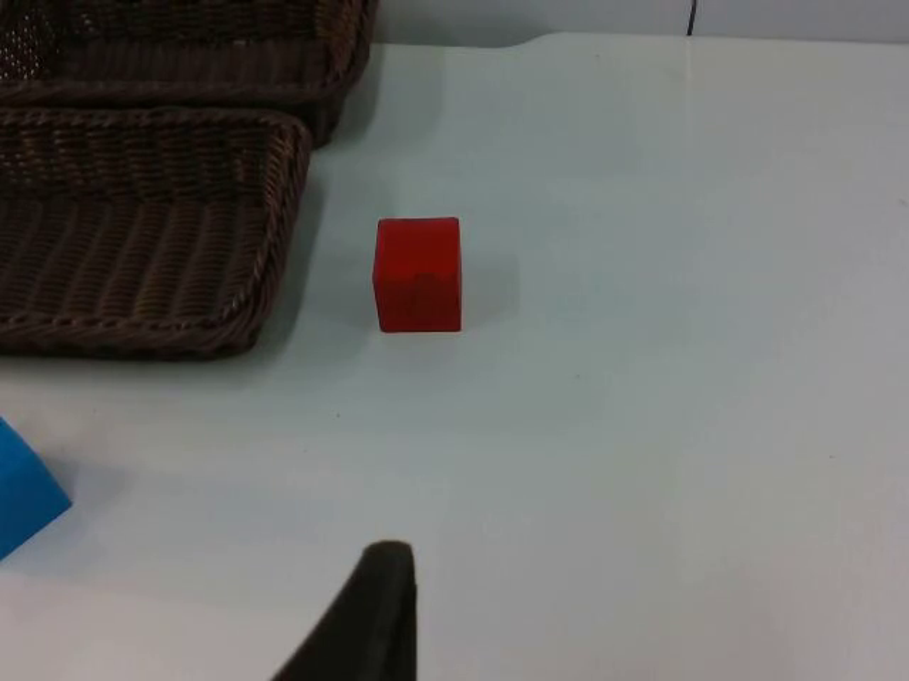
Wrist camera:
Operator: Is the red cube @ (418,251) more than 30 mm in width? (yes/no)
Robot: Yes.
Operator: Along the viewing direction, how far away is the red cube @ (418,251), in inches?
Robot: Around 19.4 in.
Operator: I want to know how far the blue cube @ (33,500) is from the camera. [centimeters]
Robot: Around 42.9 cm.
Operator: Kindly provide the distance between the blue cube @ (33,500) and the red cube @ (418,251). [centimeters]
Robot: Around 23.7 cm.
